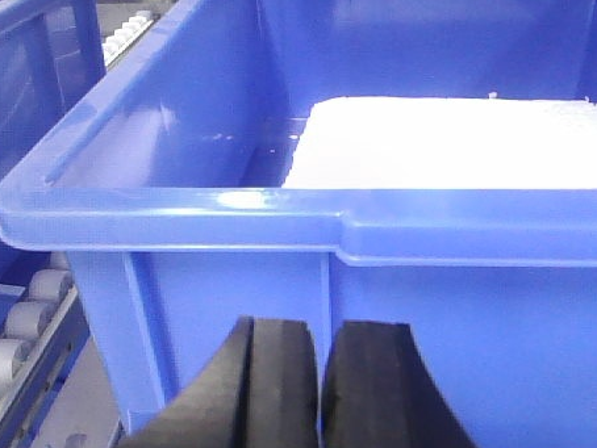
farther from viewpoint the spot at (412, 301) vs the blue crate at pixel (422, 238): The spot at (412, 301).
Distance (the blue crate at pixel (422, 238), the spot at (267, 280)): 6 centimeters.
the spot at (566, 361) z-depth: 24 centimeters.
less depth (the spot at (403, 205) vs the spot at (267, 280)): The spot at (403, 205).
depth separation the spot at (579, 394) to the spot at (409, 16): 37 centimeters.
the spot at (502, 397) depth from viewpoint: 25 centimeters.
